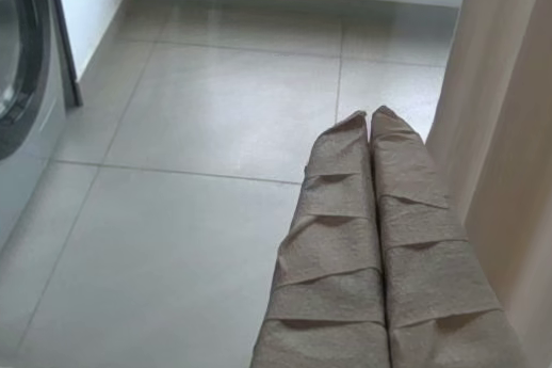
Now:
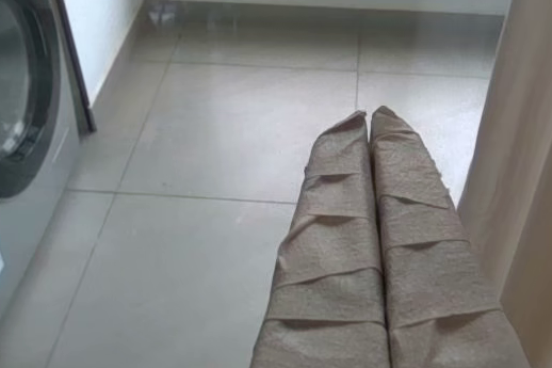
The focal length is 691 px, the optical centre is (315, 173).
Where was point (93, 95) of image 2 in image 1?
[80, 69]
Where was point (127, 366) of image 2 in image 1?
[107, 329]
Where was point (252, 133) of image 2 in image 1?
[235, 113]
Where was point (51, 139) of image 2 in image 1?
[39, 107]
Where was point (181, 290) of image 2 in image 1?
[162, 259]
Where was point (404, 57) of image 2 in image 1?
[386, 45]
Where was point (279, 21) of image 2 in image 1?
[265, 7]
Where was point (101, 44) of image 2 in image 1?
[90, 20]
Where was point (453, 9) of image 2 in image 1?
[435, 1]
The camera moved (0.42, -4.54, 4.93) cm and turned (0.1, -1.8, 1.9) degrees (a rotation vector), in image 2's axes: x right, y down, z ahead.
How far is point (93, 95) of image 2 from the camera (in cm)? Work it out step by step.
In image 1: (80, 69)
Lens distortion: small
Without the rotation = (80, 69) rotated by (-0.1, 1.8, -1.9) degrees = (101, 79)
Shift in y = 79 − 95 = -16 px
Pixels from centre = 79 − 173 = -94 px
Depth = (focal length × move down − pixels from centre × move ahead) ÷ shift = (691 × (-4.54) − (-94) × 4.93) ÷ (-16) = (-3137.14 − (-463.42)) ÷ (-16) = -2673.72 ÷ (-16) = 167.1 cm
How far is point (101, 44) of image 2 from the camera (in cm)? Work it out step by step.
In image 1: (90, 20)
Lens distortion: small
Without the rotation = (90, 20) rotated by (-0.1, 1.8, -1.9) degrees = (109, 30)
Shift in y = 30 − 44 = -14 px
Pixels from centre = 30 − 173 = -143 px
Depth = (focal length × move down − pixels from centre × move ahead) ÷ shift = (691 × (-4.54) − (-143) × 4.93) ÷ (-14) = (-3137.14 − (-704.99)) ÷ (-14) = -2432.15 ÷ (-14) = 173.7 cm
